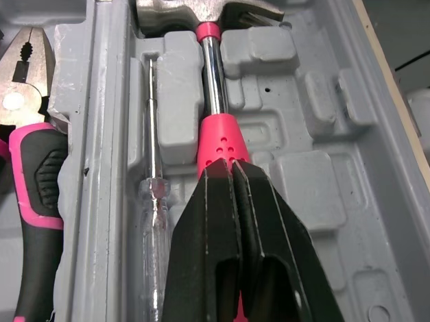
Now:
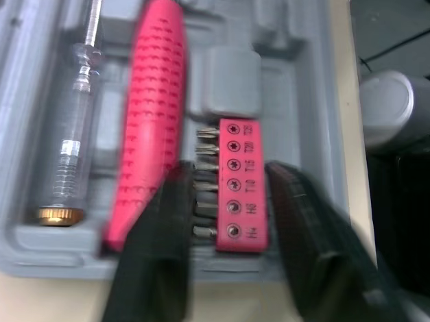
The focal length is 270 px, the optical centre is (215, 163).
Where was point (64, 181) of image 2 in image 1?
out of view
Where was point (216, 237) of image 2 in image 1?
out of view
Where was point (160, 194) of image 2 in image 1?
on the gripper
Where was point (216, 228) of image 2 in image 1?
out of view
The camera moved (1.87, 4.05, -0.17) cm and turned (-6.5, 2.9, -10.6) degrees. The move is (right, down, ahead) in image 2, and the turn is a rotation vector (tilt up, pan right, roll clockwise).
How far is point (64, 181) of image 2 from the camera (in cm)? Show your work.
In image 1: out of view, so can't triangulate
Estimated depth ≈ 9.0 cm
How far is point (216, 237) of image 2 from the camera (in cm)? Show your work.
In image 1: out of view, so can't triangulate
Estimated depth ≈ 8.7 cm
